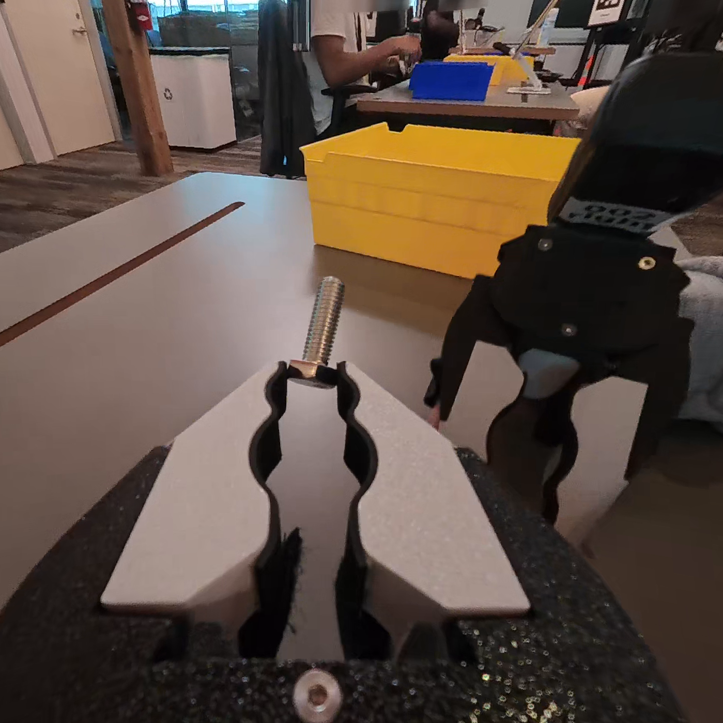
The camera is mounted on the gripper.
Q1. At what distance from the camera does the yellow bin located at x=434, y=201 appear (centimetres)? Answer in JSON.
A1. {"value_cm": 43.6}

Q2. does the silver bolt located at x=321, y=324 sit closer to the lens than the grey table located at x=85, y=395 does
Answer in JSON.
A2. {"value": true}

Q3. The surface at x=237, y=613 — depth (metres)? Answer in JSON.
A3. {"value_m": 0.064}

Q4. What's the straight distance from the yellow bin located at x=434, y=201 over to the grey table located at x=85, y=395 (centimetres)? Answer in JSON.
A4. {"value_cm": 35.5}

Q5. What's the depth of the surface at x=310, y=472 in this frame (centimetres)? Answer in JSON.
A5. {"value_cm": 23.5}

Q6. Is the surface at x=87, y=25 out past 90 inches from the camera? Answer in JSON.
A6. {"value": true}

